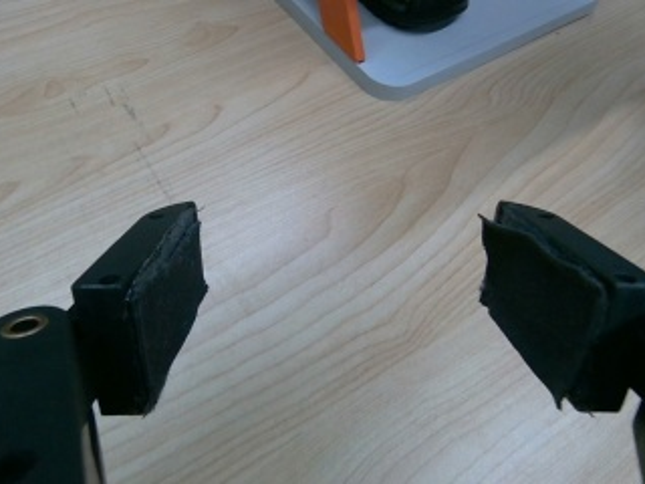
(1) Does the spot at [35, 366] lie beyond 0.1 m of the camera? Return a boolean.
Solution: False
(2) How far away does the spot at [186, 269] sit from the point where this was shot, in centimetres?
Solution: About 9.5 cm from the camera.
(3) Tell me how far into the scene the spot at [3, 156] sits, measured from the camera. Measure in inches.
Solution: 9.0 in, roughly.
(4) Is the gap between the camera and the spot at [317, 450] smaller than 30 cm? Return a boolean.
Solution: True
